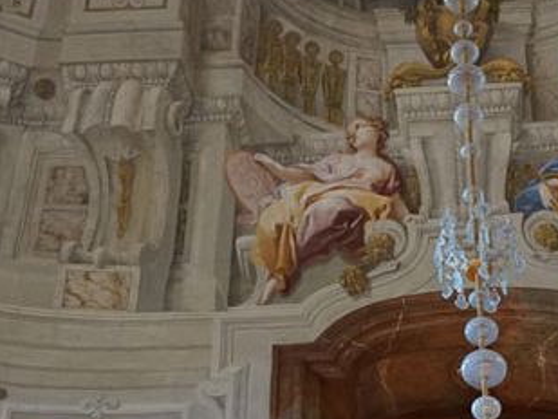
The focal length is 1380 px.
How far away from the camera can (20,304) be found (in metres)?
10.3

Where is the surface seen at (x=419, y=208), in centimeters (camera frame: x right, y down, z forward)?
(113, -1, 1104)

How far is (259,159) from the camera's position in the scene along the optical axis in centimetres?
1130

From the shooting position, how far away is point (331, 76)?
41.9 feet

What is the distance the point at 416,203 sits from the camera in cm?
1115

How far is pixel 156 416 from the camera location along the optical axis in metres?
9.68

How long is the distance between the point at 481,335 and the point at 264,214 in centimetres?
473

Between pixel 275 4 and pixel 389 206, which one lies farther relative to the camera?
pixel 275 4

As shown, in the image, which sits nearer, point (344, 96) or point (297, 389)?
point (297, 389)

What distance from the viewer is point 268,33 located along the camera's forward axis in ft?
41.7

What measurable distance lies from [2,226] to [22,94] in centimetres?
128

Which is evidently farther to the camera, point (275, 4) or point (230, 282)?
point (275, 4)

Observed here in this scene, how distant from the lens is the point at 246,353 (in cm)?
996

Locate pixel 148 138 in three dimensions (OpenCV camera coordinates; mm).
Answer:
(-1026, -566, 11158)

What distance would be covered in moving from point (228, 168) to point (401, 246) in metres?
1.67

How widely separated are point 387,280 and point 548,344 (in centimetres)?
129

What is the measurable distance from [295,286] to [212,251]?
2.44 feet

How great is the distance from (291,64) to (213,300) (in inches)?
119

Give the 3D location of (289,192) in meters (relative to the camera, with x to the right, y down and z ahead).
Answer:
(0.09, -0.13, 10.89)

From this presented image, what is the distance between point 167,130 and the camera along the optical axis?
1122 centimetres

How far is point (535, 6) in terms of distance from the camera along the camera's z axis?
12869mm
